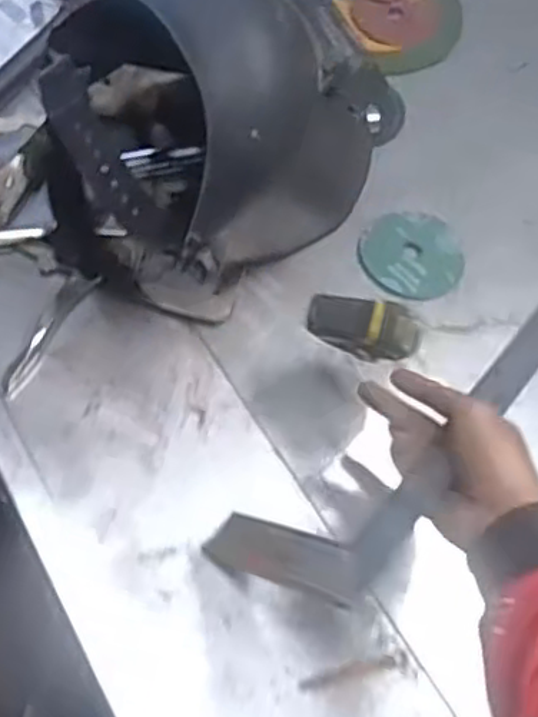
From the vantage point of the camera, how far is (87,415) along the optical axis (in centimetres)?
67.1

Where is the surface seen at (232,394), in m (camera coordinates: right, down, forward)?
(-0.030, 0.028, 0.696)

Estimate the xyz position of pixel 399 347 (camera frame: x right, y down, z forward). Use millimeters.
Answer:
(94, -9, 644)

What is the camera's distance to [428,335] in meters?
0.753

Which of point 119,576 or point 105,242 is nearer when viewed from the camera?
point 119,576

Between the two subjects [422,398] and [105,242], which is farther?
[105,242]

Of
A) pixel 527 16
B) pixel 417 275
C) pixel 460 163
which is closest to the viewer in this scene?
pixel 417 275

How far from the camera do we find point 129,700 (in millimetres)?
590

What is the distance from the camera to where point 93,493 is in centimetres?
64.5

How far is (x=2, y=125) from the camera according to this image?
29.96 inches

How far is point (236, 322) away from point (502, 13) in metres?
0.502

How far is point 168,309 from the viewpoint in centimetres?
72.2

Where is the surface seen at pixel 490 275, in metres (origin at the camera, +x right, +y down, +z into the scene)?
(0.199, -0.076, 0.800)

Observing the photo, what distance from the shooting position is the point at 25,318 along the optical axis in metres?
0.692

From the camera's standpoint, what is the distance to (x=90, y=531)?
0.632m

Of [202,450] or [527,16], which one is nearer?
[202,450]

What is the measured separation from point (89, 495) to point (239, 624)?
140 mm

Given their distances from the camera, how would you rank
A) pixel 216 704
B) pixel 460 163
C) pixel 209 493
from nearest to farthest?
pixel 216 704 → pixel 209 493 → pixel 460 163

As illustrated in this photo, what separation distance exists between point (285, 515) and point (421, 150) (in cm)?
39.8

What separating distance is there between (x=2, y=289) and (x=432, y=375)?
0.360 metres

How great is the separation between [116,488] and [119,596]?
7.6 cm

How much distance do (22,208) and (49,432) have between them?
0.685 feet

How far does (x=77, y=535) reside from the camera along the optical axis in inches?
24.74
